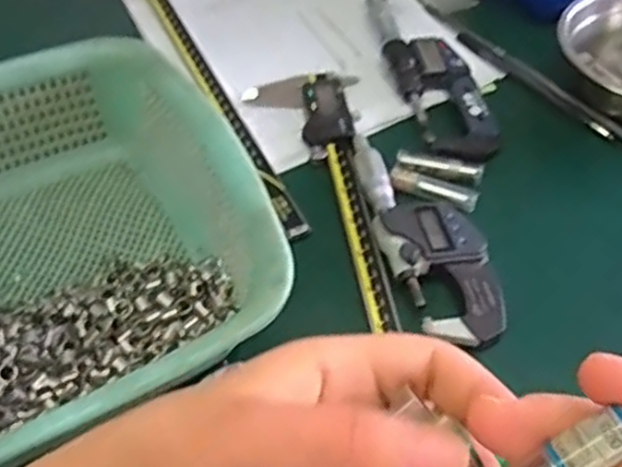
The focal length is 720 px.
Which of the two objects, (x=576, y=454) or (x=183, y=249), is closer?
(x=576, y=454)

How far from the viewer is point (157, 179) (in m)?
0.440

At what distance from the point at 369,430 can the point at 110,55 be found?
0.313 meters

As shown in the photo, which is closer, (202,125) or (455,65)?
(202,125)

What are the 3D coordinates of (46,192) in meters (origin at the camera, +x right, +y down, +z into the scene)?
(-0.166, -0.026, 0.447)

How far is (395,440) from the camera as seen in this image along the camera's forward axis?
0.571 feet

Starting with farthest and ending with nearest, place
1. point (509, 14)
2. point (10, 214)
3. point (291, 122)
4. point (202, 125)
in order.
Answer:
point (509, 14), point (291, 122), point (10, 214), point (202, 125)

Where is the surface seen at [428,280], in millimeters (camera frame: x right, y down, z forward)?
(69, 27, 420)

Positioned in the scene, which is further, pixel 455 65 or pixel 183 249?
pixel 455 65

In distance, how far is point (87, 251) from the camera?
1.415ft

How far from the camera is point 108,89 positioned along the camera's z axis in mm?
435

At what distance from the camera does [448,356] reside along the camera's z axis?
218 millimetres

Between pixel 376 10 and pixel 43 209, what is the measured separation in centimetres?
29.0

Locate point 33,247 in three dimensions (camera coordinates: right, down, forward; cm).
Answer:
(-16.8, 0.9, 43.0)

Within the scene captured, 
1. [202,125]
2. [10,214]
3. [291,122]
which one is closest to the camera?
[202,125]

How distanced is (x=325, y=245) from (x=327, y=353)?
0.966 feet

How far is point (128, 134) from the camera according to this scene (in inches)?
17.79

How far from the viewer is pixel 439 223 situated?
0.426 meters

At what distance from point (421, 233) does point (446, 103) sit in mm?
137

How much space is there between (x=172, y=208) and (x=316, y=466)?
0.283 meters

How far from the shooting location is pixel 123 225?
0.440m

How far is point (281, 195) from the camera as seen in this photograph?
45.8 centimetres

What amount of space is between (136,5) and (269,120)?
17.8cm
